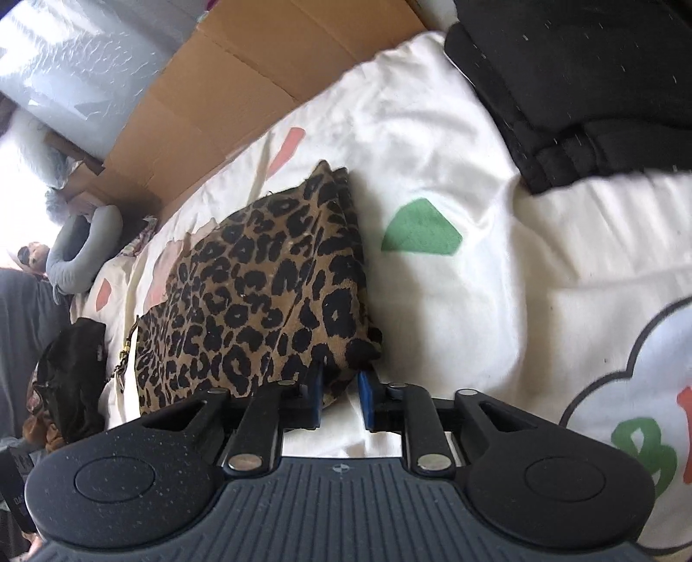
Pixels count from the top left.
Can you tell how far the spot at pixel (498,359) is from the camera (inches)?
Roughly 4.9 in.
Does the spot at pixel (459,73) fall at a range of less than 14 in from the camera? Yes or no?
Yes.
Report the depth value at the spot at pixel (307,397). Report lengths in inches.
Roughly 3.8 in.
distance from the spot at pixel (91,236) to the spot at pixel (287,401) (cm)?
Roughly 81.5 cm.
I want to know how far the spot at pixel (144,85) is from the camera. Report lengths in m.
Roughly 0.426 m.
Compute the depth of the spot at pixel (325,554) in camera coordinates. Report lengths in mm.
Roughly 35 mm.
